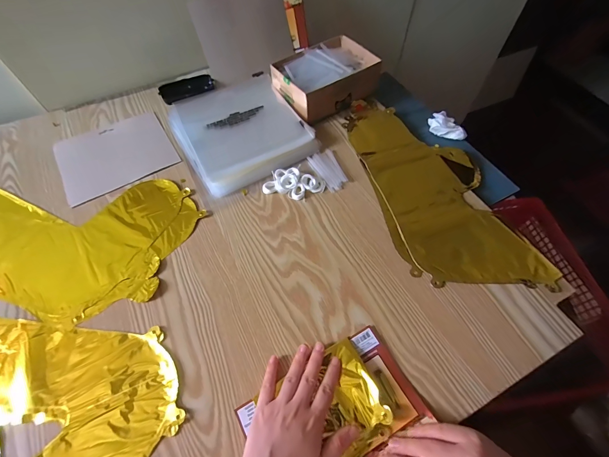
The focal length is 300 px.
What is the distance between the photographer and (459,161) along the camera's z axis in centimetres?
55.3

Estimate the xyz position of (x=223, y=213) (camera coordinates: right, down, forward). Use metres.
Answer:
(-0.134, -0.024, 0.497)

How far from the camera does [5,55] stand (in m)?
0.565

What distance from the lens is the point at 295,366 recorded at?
360 millimetres

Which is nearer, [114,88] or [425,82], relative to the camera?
[114,88]

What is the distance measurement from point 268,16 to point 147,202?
18.66 inches

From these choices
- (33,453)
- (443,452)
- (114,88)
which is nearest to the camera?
(443,452)

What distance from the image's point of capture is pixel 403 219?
48.2 cm

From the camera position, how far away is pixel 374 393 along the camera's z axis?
345 mm

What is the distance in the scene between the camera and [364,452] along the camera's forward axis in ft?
1.084

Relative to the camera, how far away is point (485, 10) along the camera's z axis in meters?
1.145

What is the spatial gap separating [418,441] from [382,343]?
0.347 feet

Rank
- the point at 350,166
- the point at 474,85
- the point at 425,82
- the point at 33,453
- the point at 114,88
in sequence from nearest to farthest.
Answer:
the point at 33,453 → the point at 350,166 → the point at 114,88 → the point at 474,85 → the point at 425,82

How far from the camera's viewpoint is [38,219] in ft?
1.636

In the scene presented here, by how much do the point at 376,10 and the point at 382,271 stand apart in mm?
788

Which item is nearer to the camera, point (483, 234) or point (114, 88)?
point (483, 234)

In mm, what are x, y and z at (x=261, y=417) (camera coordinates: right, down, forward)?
(-47, 206, 328)

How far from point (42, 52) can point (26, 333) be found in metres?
0.552

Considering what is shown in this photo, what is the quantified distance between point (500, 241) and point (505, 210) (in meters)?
0.480

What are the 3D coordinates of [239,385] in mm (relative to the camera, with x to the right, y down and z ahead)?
(-80, 191, 366)

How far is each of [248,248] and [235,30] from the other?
1.590 feet

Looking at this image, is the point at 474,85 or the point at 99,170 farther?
the point at 474,85

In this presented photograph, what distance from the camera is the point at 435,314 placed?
0.406 m
